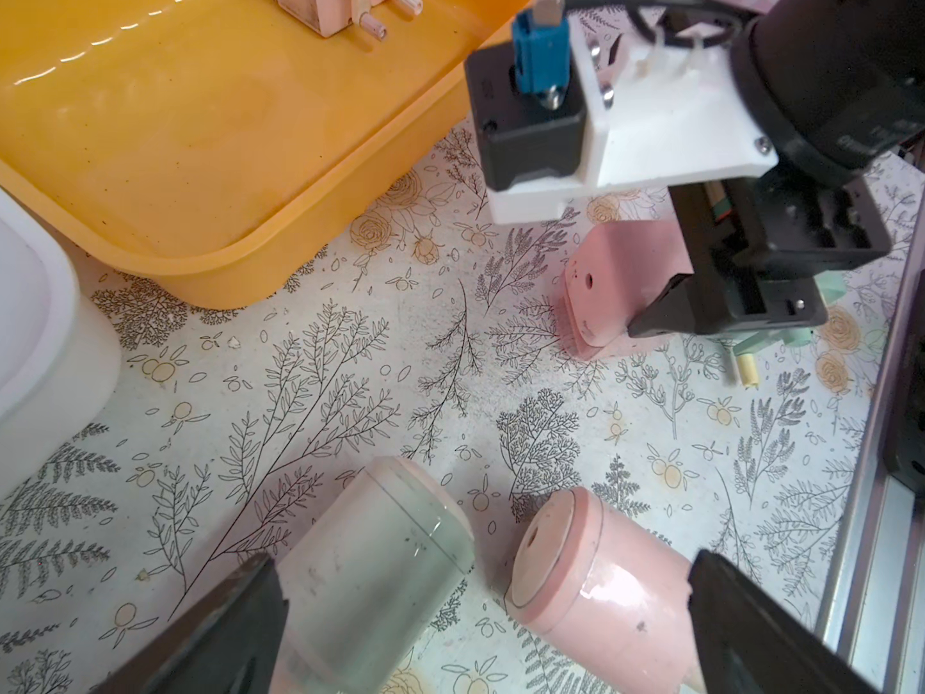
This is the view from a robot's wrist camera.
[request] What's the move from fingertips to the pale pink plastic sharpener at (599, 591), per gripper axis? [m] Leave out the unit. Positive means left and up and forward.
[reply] (-0.036, -0.057, +0.030)
